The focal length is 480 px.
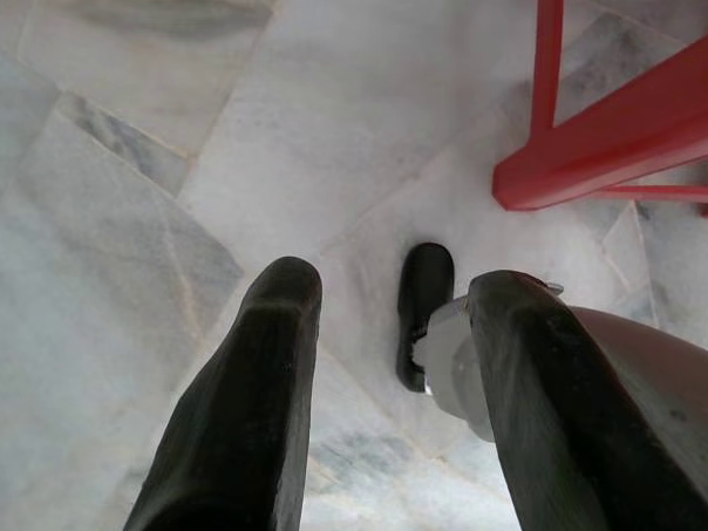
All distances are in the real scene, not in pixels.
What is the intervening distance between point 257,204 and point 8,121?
0.34 m

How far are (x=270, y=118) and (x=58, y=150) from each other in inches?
11.13

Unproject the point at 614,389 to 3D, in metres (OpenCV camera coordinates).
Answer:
(0.035, 0.016, 0.063)

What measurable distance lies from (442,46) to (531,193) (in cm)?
23.1

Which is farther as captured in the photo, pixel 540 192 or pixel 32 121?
pixel 32 121

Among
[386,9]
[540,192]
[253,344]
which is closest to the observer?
[253,344]

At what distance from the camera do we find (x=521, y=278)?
96 millimetres

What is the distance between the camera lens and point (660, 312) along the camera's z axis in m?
0.64

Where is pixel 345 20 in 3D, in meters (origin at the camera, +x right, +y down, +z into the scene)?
(-0.012, -0.318, 0.613)

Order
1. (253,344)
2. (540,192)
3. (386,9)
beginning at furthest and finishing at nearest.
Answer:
(386,9) → (540,192) → (253,344)

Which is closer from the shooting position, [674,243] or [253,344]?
[253,344]

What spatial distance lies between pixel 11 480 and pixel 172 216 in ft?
1.38

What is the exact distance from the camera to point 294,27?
2.015 feet

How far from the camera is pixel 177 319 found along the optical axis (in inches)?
25.30

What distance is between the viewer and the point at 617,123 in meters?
0.36

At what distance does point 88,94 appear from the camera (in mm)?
623

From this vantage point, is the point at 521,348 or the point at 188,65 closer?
the point at 521,348

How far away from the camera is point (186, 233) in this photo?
635 mm

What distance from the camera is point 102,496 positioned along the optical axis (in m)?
0.66

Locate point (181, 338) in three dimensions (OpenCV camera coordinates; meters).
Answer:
(-0.232, 0.097, 0.644)

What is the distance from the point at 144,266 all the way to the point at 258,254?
0.501 feet

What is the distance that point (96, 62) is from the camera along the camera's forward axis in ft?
2.03

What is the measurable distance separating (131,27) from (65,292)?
35.9cm
